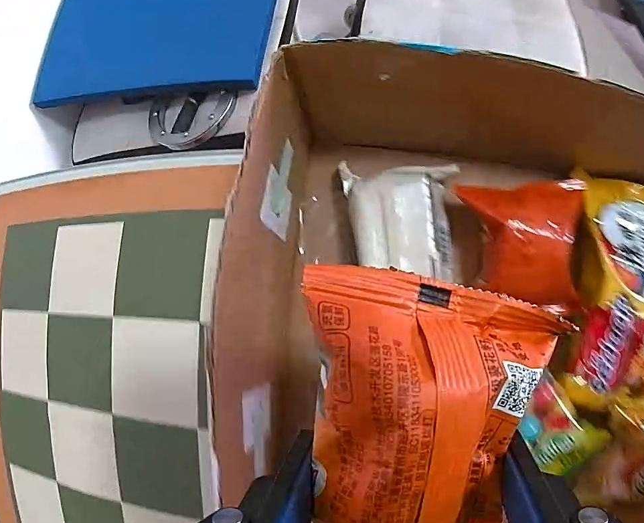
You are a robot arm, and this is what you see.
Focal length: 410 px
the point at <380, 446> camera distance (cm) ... 9
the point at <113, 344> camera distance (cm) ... 27
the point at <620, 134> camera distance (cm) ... 18
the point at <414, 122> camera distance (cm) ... 22
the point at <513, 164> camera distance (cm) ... 24
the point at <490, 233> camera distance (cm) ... 21
